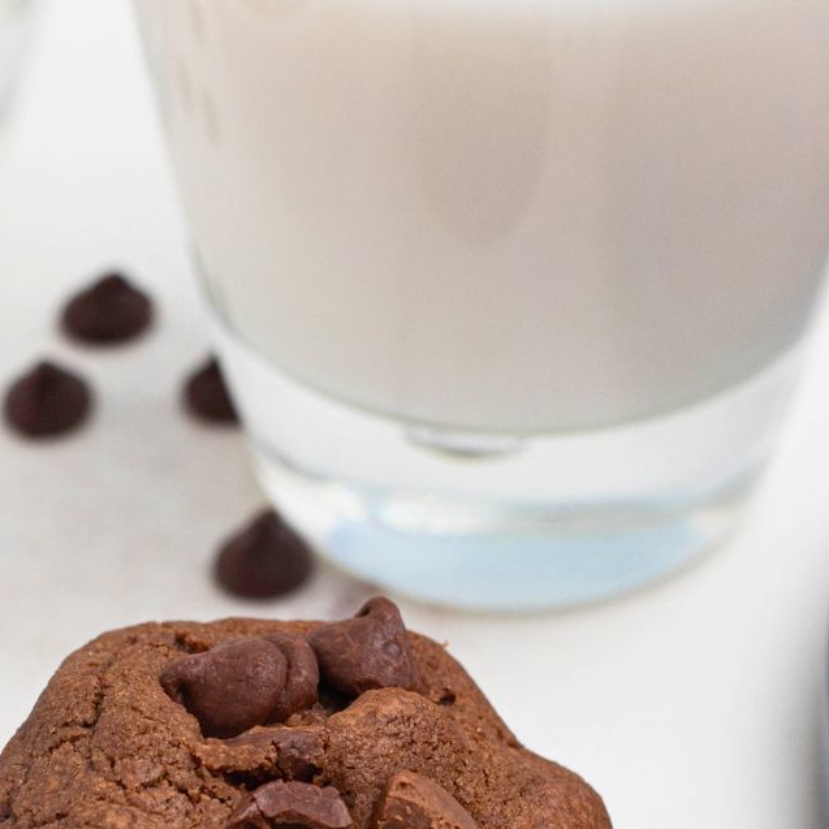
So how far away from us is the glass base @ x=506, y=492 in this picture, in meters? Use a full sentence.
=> In camera coordinates, the glass base @ x=506, y=492 has a depth of 0.420 meters.
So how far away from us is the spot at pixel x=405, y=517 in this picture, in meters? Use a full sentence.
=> In camera coordinates, the spot at pixel x=405, y=517 has a depth of 0.429 meters.
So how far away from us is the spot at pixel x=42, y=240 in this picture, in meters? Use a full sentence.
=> In camera coordinates, the spot at pixel x=42, y=240 has a depth of 0.498 meters.
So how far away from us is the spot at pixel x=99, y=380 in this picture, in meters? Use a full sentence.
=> In camera coordinates, the spot at pixel x=99, y=380 has a depth of 0.477 meters.
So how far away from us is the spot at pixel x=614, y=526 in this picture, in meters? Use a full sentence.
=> In camera coordinates, the spot at pixel x=614, y=526 has a depth of 0.429 meters.
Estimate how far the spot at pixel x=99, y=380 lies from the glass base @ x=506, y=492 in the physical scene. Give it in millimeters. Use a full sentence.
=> The straight-line distance between the glass base @ x=506, y=492 and the spot at pixel x=99, y=380 is 76 millimeters.
